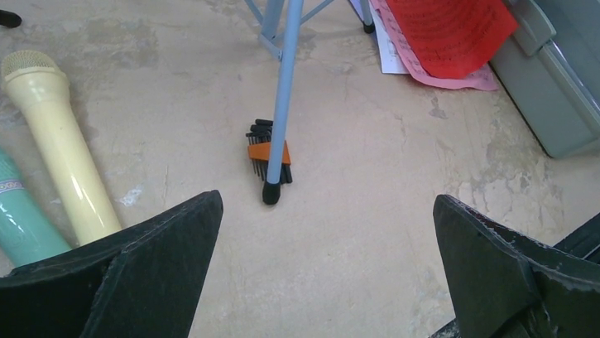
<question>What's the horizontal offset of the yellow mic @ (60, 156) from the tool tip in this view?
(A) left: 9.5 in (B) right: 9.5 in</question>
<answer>A</answer>
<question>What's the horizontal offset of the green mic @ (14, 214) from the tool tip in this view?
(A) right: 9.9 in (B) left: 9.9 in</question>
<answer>B</answer>
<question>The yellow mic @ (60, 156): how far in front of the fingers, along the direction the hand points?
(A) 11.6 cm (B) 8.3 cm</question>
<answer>A</answer>
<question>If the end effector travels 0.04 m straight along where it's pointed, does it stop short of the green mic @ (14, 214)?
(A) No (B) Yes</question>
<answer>B</answer>
